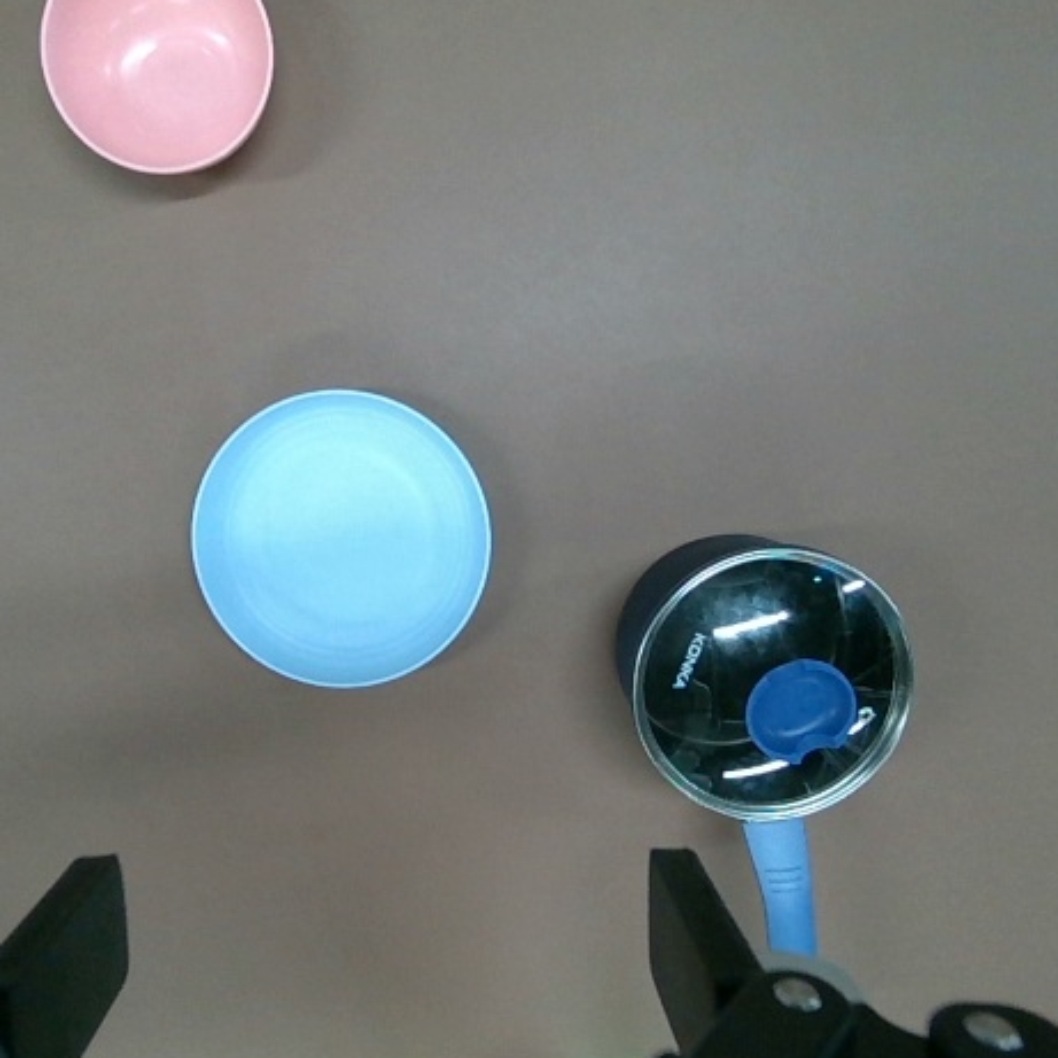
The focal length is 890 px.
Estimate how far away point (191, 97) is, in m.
0.568
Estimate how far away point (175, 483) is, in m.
0.615
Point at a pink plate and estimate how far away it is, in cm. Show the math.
Position in the image: (157, 76)
Opposite edges: (47, 82), (269, 82)
Size in pixels = 269 − 47 = 222 px
Actual size ≈ 13.5 cm
Distance from the camera = focal length × actual size ÷ size in pixels = 890 × 13.5 ÷ 222 = 54.1 cm
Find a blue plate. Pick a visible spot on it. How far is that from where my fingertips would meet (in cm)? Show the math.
Where the fingertips would meet: pixel (388, 868), depth ≈ 16.4 cm
Blue plate: pixel (340, 529), depth ≈ 61.5 cm
Forward = object depth − fingertip depth = 61.5 − 16.4 = 45.1 cm
Right of the fingertips ≈ -6.2 cm
Down from the fingertips ≈ -7.1 cm
Straight-line distance = √(forward² + right² + down²) = √(45.1² + (-6.2)² + (-7.1)²) = 46.1 cm
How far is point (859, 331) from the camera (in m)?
0.595
